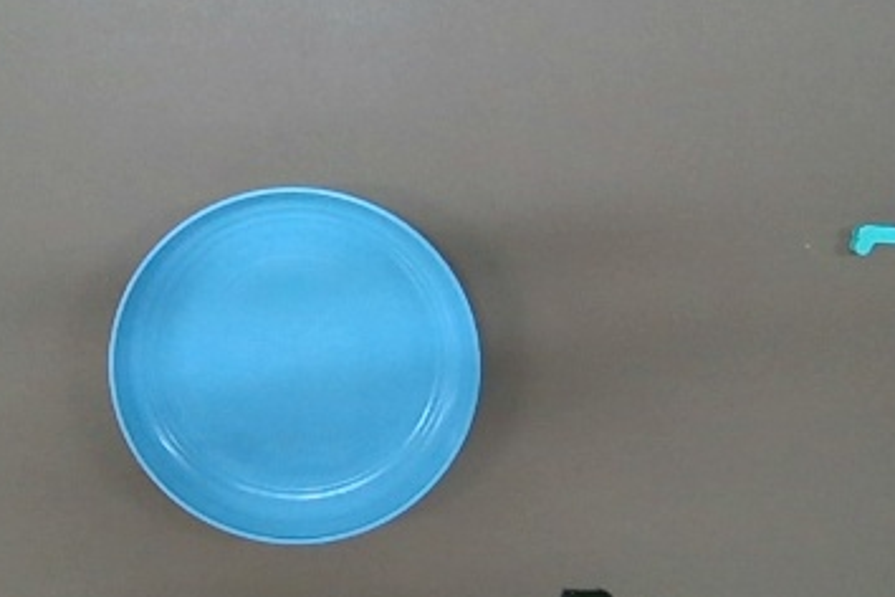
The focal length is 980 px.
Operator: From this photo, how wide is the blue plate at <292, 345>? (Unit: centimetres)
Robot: 19.7
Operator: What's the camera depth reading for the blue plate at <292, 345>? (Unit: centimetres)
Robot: 53.9
